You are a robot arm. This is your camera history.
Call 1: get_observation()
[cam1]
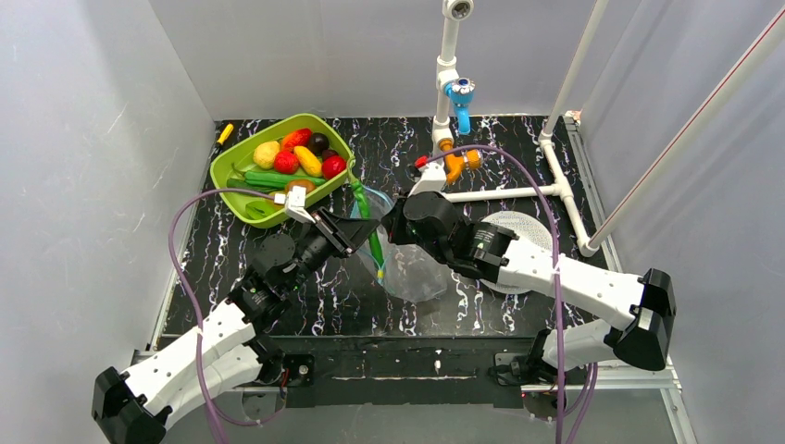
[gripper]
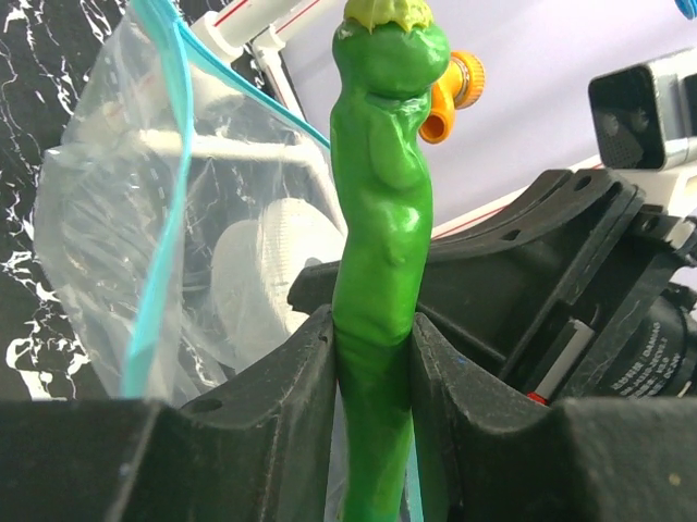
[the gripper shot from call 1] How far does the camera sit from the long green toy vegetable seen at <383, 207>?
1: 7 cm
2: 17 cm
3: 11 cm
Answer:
3
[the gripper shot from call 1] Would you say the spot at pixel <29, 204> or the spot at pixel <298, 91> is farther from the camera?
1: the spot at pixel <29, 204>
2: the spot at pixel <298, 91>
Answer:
2
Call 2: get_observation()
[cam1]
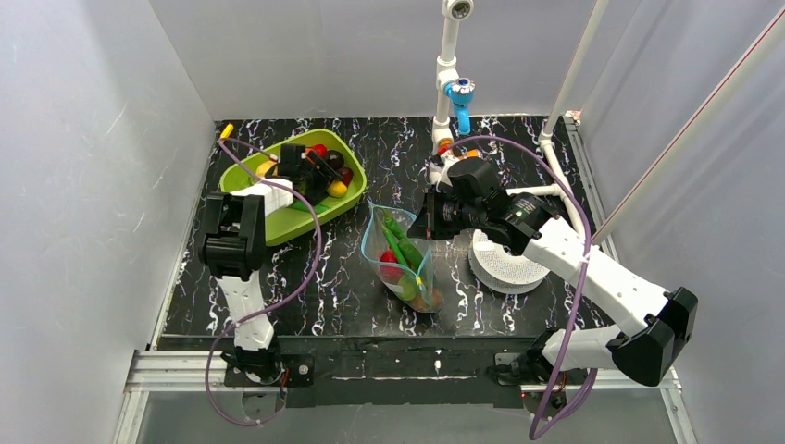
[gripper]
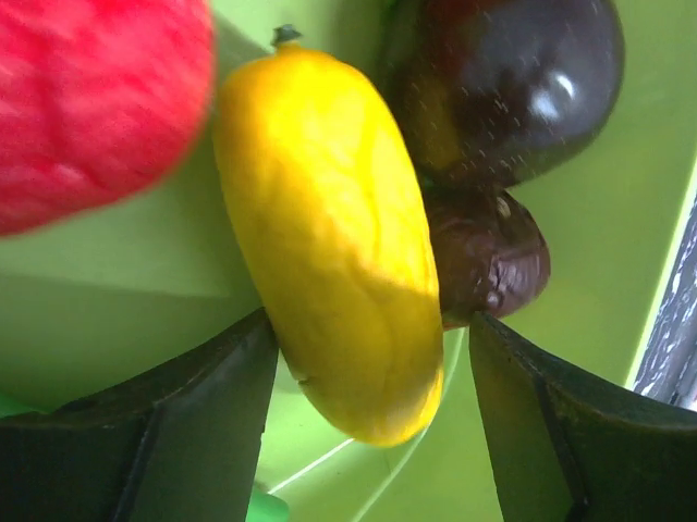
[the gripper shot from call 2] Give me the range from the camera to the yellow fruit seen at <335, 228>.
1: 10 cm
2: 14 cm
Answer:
1
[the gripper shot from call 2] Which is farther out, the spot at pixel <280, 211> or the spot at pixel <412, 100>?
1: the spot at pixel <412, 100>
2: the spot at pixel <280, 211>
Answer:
1
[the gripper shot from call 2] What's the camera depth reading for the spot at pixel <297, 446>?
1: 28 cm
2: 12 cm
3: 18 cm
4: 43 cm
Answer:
3
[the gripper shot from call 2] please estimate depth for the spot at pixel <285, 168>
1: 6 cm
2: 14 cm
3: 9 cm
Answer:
3
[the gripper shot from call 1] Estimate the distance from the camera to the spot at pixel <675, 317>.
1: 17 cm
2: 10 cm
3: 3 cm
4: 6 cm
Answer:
1
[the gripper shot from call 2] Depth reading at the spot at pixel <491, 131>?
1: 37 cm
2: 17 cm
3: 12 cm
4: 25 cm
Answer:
3
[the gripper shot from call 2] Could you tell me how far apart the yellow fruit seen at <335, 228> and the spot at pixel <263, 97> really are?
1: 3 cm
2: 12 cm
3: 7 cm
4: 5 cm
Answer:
1
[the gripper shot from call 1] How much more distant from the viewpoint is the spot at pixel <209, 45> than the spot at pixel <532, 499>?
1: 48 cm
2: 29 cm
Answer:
2
